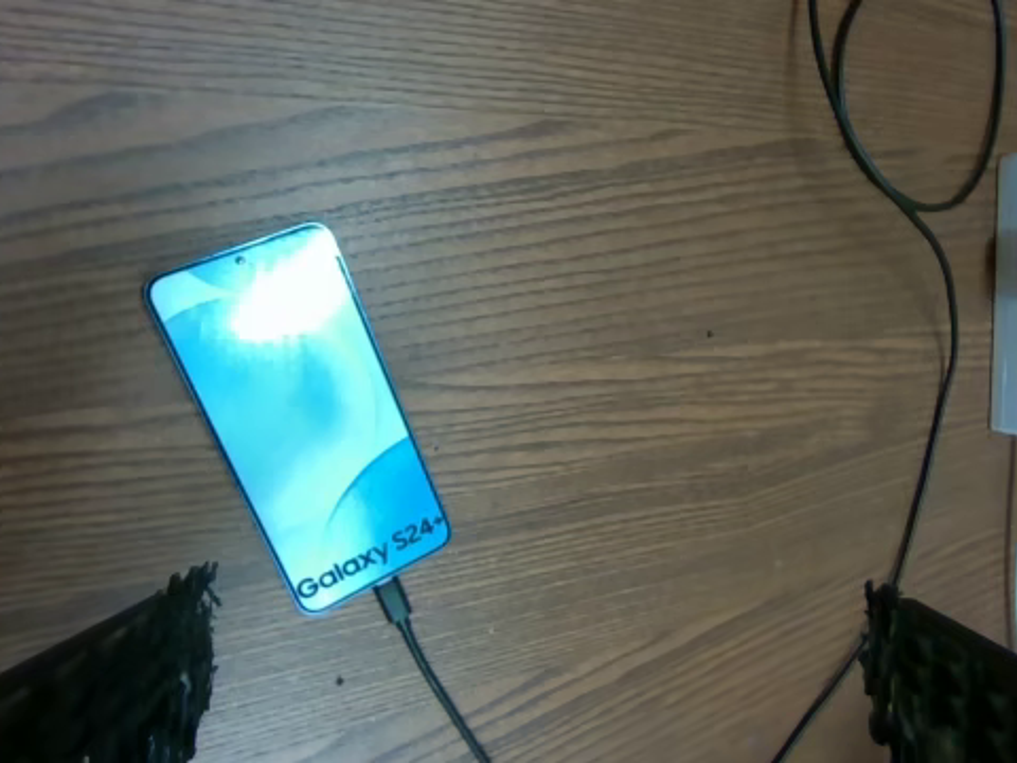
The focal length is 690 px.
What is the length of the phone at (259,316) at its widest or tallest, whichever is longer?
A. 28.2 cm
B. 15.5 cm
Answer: B
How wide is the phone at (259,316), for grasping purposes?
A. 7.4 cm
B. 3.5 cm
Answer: A
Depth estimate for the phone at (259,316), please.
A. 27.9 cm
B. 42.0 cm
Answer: A
